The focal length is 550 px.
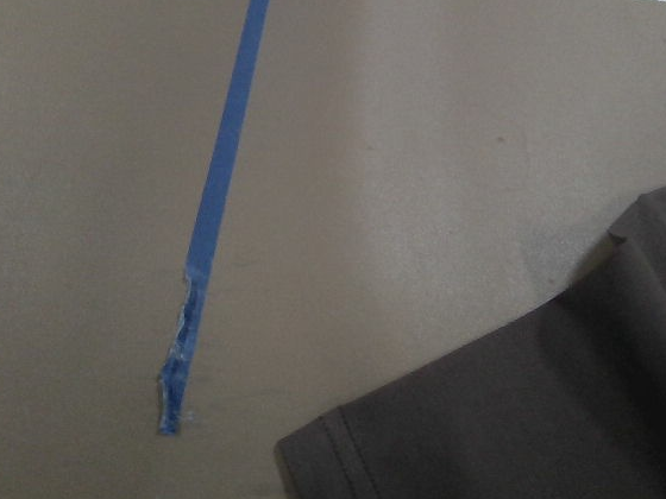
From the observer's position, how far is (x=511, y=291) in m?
0.216

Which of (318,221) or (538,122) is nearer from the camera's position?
(318,221)

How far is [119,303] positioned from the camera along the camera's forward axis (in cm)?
20.2

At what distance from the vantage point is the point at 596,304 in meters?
0.213

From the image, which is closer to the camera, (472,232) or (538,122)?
(472,232)

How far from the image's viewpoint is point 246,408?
0.187 meters

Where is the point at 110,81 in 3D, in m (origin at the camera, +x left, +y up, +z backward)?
(0.103, 0.078, -0.254)

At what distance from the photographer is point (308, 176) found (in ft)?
0.773

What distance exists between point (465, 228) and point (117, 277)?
0.139 m

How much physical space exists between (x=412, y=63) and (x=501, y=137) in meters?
0.059

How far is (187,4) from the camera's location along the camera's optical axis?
28.3cm

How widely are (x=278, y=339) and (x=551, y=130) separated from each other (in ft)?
0.530

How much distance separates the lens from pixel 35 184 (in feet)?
0.734

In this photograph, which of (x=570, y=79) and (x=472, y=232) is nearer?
(x=472, y=232)

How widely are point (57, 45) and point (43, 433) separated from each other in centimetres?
18.2

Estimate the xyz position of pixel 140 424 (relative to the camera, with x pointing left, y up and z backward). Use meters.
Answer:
(0.063, -0.058, -0.182)

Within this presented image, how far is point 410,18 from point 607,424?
0.701ft

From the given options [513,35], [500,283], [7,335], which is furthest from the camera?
[513,35]

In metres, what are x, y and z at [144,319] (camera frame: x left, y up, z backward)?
(0.068, -0.025, -0.200)

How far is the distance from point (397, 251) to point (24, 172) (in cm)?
15.6

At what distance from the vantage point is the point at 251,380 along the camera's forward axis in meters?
0.191

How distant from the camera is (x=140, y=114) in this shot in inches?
9.66

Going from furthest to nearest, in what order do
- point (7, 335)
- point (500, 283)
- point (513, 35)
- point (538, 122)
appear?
point (513, 35) → point (538, 122) → point (500, 283) → point (7, 335)
